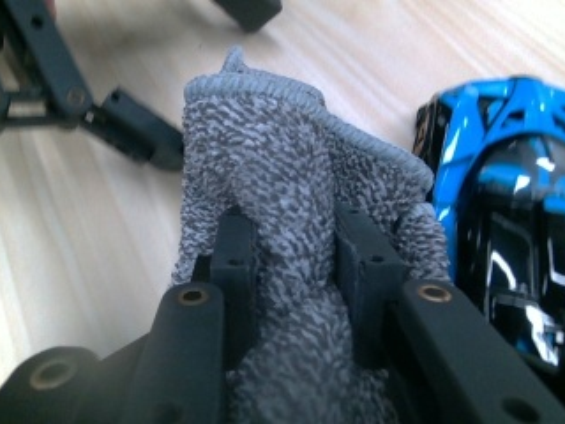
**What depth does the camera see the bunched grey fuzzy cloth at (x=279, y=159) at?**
Its depth is about 8.6 centimeters.

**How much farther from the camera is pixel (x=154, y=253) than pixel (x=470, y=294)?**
Approximately 4.2 centimeters.

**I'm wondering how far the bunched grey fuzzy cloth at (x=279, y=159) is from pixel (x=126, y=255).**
They're about 8.3 centimeters apart.

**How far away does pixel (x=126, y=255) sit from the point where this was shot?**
13.9 centimeters, roughly.

